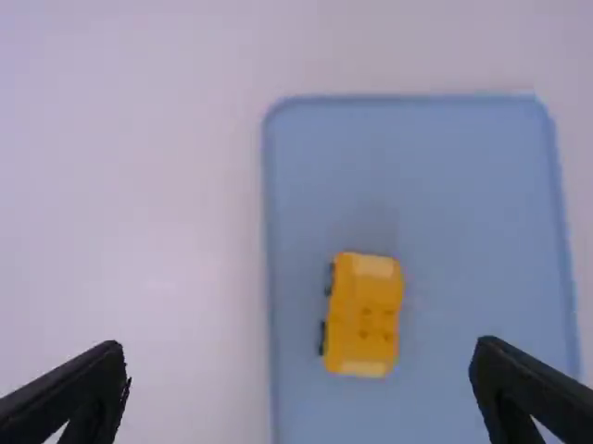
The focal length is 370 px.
Splitting the image down the middle, would the right piece hold less or more of the blue tray @ (462, 166) than the left piece?
More
Which way must the camera pan, right or left, for the blue tray @ (462, 166) to arrive at the middle of the frame?
Right
